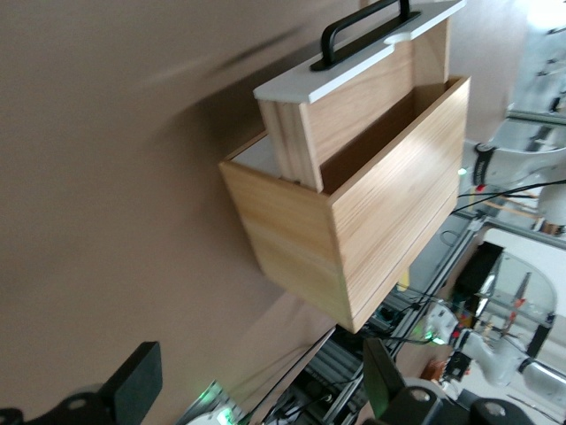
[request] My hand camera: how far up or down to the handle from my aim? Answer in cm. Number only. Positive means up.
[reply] 20.5
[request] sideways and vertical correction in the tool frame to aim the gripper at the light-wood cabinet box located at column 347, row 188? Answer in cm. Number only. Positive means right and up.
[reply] (7.7, 7.4)
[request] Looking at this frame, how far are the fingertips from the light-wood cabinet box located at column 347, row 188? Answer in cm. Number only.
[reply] 24.1
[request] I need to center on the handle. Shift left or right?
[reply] right
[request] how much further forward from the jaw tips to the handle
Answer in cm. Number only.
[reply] 19.5
